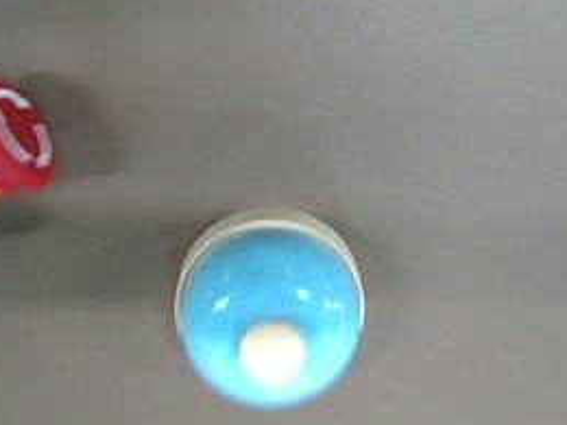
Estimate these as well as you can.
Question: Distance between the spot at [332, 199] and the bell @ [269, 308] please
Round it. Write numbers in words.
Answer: five centimetres

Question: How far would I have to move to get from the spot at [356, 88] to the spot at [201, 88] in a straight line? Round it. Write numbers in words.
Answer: five centimetres

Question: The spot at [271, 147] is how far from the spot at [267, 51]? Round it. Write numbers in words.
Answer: three centimetres

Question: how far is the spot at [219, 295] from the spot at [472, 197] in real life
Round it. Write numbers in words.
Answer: nine centimetres

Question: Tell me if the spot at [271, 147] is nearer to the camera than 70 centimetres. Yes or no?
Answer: yes

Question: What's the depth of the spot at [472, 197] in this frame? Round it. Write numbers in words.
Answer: twenty-eight centimetres

